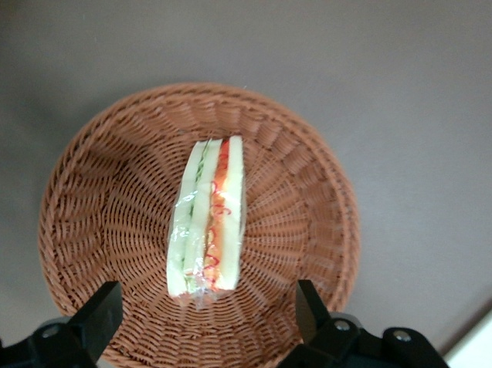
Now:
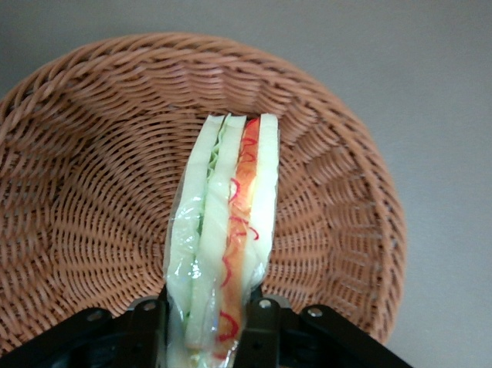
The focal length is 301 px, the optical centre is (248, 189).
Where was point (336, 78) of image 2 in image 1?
[297, 95]
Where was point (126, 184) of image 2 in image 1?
[154, 190]
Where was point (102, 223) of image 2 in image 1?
[139, 221]
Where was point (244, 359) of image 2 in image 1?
on the gripper
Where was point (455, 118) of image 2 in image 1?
[389, 113]
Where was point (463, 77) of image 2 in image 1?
[390, 83]
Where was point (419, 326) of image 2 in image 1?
[387, 275]
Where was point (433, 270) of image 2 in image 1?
[391, 229]
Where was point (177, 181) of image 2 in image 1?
hidden
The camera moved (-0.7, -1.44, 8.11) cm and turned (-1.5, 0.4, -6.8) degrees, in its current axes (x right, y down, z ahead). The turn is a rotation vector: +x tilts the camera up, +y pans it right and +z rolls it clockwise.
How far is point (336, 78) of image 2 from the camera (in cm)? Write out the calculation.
Match in image 1: (297, 95)
Lens distortion: small
Without the rotation = (297, 95) rotated by (1.5, -0.4, 6.8) degrees = (307, 93)
Parallax in x = 307 - 336 = -29 px
Pixels from centre = 307 - 248 = 59 px
Depth = (focal length · move right - pixels from centre · move ahead) / parallax = (301 · (-0.7) - 59 · 8.11) / (-29) = (-210.7 - 478.49) / (-29) = -689.19 / (-29) = 23.8 cm
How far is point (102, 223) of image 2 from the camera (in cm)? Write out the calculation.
Match in image 1: (139, 221)
Lens distortion: small
Without the rotation = (139, 221) rotated by (1.5, -0.4, 6.8) degrees = (134, 200)
Parallax in x = 134 - 102 = 32 px
Pixels from centre = 134 - 248 = -114 px
Depth = (focal length · move right - pixels from centre · move ahead) / parallax = (301 · (-0.7) - (-114) · 8.11) / 32 = (-210.7 - (-924.54)) / 32 = 713.84 / 32 = 22.3 cm
